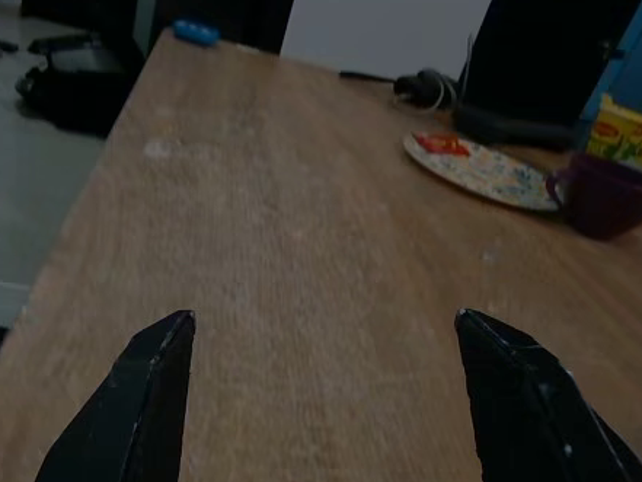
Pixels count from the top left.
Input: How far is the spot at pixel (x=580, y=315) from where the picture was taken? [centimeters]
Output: About 40.5 centimeters.
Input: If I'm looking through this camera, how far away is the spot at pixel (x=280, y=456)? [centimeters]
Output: About 21.3 centimeters.
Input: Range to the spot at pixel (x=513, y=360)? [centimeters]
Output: About 8.6 centimeters.
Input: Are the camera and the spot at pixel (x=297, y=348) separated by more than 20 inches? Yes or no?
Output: No.
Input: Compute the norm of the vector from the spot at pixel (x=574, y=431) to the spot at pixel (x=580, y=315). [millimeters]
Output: About 363 millimeters.
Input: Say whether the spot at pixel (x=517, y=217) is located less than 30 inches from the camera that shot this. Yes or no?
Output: Yes.
